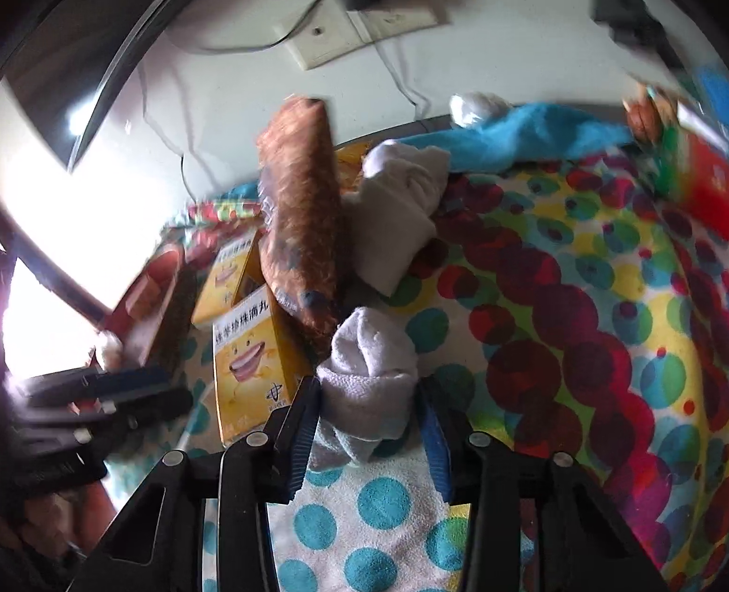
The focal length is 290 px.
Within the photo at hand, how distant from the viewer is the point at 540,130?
17.5 cm

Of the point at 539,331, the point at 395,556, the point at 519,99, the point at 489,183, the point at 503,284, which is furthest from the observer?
the point at 519,99

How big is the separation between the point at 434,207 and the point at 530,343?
9.2 cm

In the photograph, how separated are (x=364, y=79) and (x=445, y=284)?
296 millimetres

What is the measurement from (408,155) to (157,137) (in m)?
0.497

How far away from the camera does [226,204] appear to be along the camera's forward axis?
364 millimetres

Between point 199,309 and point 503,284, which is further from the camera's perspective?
point 199,309

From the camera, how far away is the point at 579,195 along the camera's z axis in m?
0.146

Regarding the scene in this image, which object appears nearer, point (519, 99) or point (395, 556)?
point (395, 556)

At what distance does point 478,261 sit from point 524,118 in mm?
151

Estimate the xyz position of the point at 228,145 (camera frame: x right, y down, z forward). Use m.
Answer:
(-0.221, -0.248, 0.389)

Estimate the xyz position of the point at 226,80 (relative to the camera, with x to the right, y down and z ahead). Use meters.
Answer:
(-0.195, -0.309, 0.291)

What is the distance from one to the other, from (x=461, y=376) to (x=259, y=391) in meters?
0.095

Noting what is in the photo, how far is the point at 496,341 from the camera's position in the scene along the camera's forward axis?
12.4cm

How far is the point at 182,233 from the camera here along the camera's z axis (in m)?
0.425

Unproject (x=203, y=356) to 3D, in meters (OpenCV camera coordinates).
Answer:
(-0.137, 0.050, 0.216)

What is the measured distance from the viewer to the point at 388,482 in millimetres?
107

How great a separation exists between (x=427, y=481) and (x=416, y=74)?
38.3cm

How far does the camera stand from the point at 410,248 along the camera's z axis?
0.499ft

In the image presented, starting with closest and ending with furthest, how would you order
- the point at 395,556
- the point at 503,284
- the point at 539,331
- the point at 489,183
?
1. the point at 395,556
2. the point at 539,331
3. the point at 503,284
4. the point at 489,183

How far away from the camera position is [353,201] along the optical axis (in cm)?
15.2

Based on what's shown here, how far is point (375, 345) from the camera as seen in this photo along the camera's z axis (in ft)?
0.363

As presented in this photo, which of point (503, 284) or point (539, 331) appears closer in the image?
point (539, 331)
